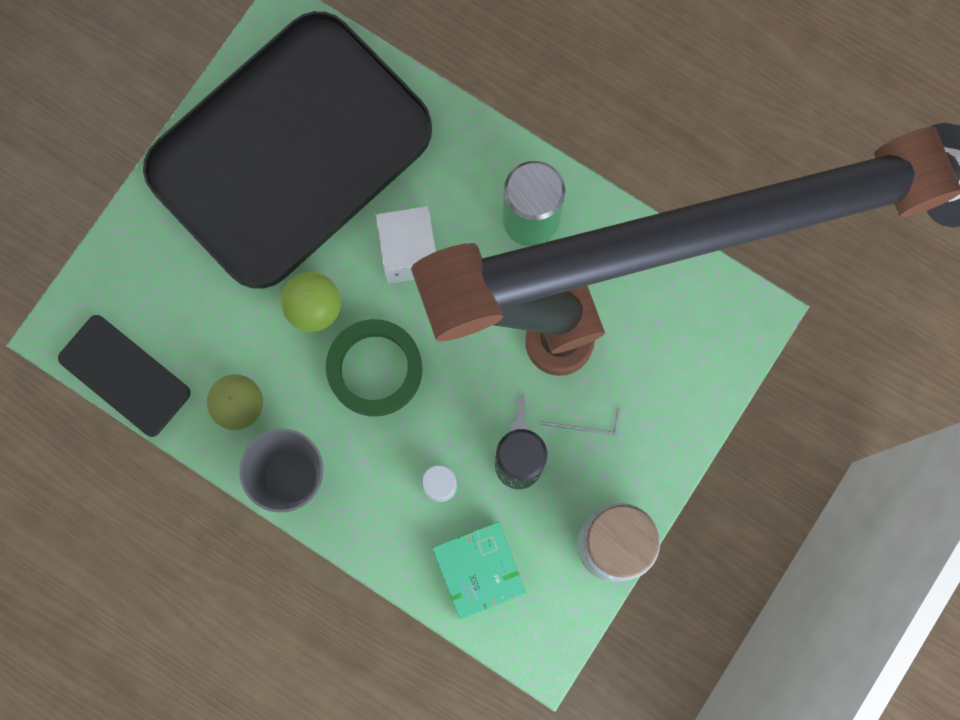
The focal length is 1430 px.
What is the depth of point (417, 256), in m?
1.574
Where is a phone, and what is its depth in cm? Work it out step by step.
Pixel: (124, 375)
Edges: (75, 335), (173, 416)
Span in pixels = sqrt((173 - 75)**2 + (416 - 335)**2) = 127 px
True span ~ 14.6 cm
Distance = focal length * true span / span in pixels = 1430 * 14.6 / 127 = 164.4 cm
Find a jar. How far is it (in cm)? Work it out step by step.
Pixel: (618, 543)
Edges: (590, 572), (647, 514)
Span in pixels = sqrt((647 - 590)**2 + (572 - 514)**2) = 81 px
True span ~ 8.5 cm
Distance = focal length * true span / span in pixels = 1430 * 8.5 / 81 = 150.1 cm
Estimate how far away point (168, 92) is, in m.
2.326
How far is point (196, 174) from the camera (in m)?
1.654
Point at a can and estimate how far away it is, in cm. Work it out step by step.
Pixel: (520, 458)
Edges: (495, 459), (546, 459)
Span in pixels = 546 - 495 = 51 px
True span ~ 5.2 cm
Distance = focal length * true span / span in pixels = 1430 * 5.2 / 51 = 145.8 cm
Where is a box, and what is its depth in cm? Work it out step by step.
Pixel: (404, 241)
Edges: (402, 210), (412, 279)
Span in pixels = sqrt((412 - 402)**2 + (279 - 210)**2) = 70 px
True span ~ 7.9 cm
Distance = focal length * true span / span in pixels = 1430 * 7.9 / 70 = 161.4 cm
